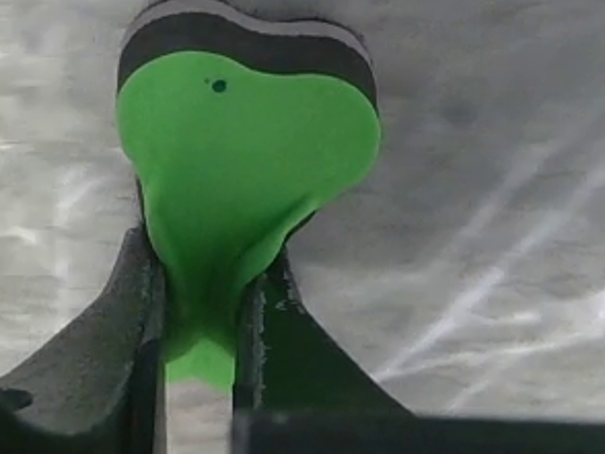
Between the surface at column 186, row 204 and the surface at column 593, row 196, the one more in the foreground is the surface at column 186, row 204.
The camera is separated from the surface at column 103, row 198 by 14.6 centimeters.
Going straight from the surface at column 103, row 198 to the surface at column 73, row 13 covers 3.8 centimeters.
